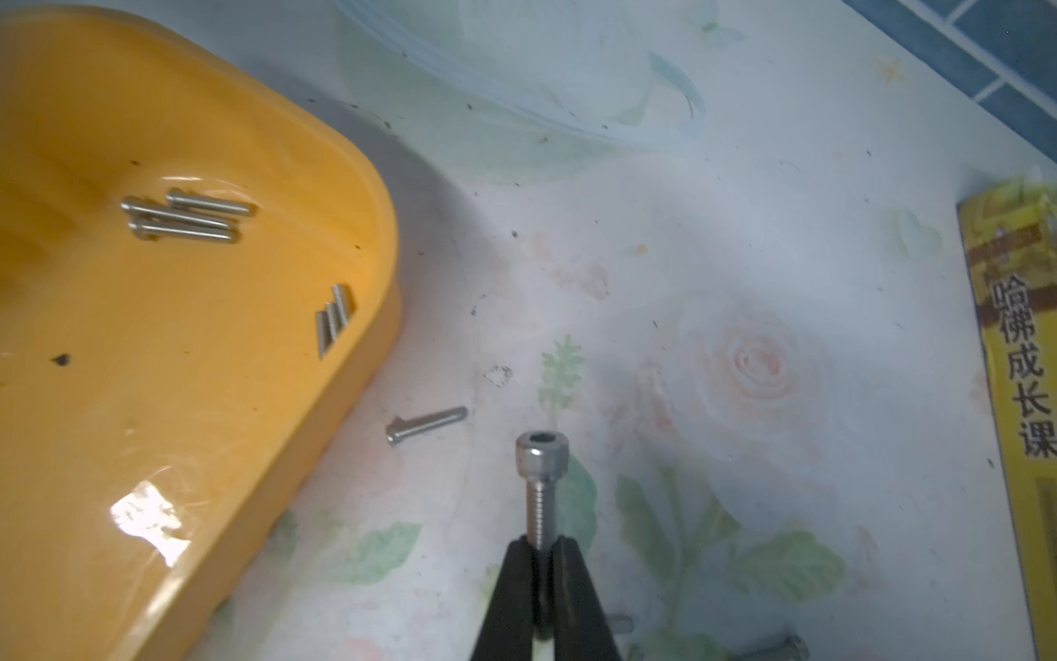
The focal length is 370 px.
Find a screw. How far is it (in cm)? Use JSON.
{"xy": [402, 428], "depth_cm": 17.1}
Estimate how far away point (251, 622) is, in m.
0.145
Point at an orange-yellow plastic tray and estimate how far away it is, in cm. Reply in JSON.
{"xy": [163, 439], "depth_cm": 15.5}
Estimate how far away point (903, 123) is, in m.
0.281
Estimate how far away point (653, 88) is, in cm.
25.2
